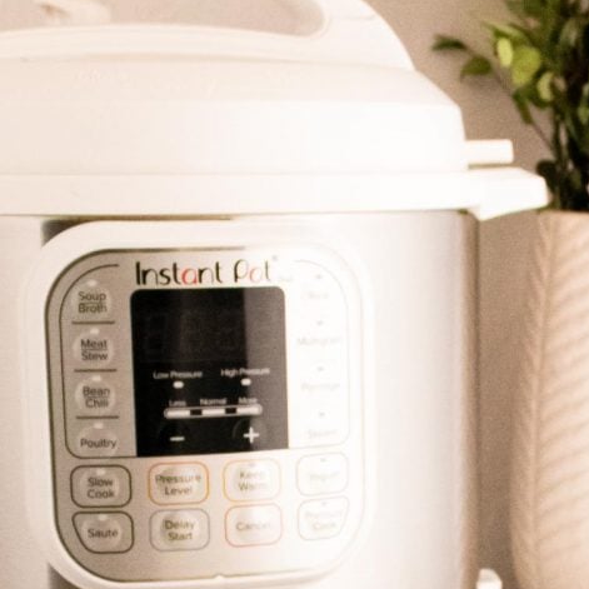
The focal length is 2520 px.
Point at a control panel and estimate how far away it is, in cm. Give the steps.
Position in the image: (206, 413)
Endpoints: (195, 584), (218, 250)
Apparent span = sqrt((218 - 195)**2 + (584 - 250)**2) = 335 px
Physical span ~ 13.4 cm
Distance = focal length * physical span / apparent span = 2520 * 13.4 / 335 = 100.8 cm
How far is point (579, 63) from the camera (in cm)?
123.1
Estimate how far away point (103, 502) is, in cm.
100.5
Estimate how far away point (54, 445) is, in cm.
100.0
